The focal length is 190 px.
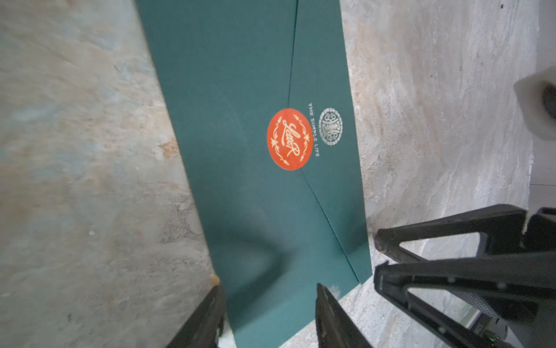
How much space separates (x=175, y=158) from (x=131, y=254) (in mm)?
39

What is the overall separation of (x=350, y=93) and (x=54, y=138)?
0.460 ft

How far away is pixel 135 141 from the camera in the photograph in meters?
0.07

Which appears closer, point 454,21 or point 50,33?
point 50,33

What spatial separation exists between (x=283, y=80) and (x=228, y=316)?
114mm

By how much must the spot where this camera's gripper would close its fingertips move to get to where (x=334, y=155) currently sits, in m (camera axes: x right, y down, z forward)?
(0.039, -0.066, 0.025)

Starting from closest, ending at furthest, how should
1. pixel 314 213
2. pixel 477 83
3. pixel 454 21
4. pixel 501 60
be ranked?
pixel 314 213
pixel 454 21
pixel 477 83
pixel 501 60

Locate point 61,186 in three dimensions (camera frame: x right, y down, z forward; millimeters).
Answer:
(-70, 1, 65)

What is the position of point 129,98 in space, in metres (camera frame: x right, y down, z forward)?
(-0.052, -0.028, 0.072)

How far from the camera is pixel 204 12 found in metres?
0.08

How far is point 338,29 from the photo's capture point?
0.11m

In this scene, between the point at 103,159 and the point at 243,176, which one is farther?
the point at 243,176

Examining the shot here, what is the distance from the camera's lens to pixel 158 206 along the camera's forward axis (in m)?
0.08

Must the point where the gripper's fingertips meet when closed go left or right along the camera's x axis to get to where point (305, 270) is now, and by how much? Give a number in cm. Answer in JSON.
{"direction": "right", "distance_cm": 2.1}

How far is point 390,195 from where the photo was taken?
0.499ft

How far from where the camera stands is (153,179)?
0.08 metres

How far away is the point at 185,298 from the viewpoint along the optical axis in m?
0.09

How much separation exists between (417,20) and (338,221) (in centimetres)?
15.7

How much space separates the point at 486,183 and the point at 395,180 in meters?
0.19

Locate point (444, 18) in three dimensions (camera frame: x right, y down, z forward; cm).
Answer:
(14.9, -13.0, 16.7)

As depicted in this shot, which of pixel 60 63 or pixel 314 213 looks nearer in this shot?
pixel 60 63

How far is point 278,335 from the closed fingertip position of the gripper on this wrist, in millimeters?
36

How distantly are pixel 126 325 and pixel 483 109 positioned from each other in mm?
355

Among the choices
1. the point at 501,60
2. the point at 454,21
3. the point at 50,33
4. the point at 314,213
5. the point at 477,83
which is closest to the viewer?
the point at 50,33

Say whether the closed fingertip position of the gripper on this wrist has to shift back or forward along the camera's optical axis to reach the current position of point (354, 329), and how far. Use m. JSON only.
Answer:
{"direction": "back", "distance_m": 0.030}

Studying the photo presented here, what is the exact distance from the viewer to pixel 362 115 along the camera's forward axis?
5.10 inches

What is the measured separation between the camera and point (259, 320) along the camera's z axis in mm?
105
